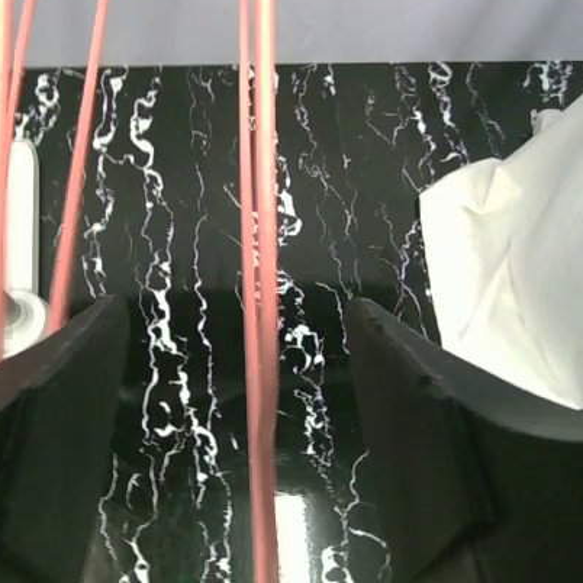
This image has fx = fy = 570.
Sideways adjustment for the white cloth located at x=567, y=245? 9.9 in to the right, approximately.
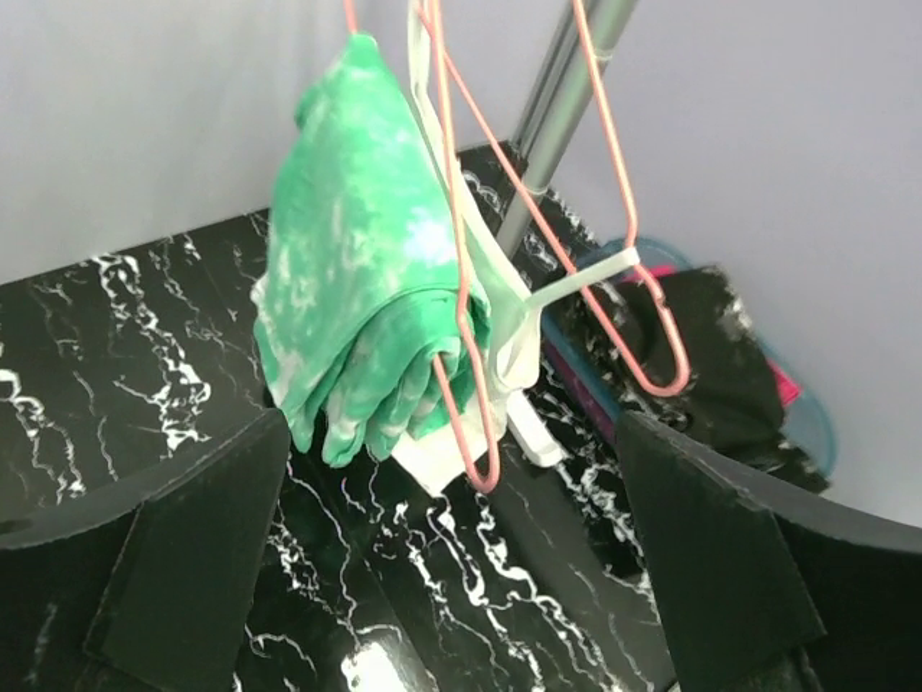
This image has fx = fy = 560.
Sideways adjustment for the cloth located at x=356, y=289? 2.3 in to the left, approximately.
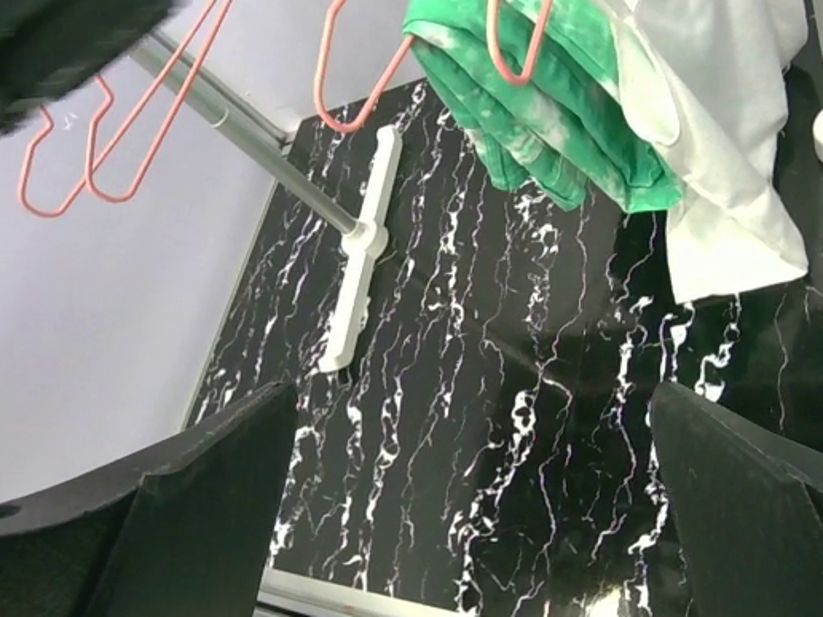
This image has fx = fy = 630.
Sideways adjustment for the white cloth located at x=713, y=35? 6.5 in to the right, approximately.
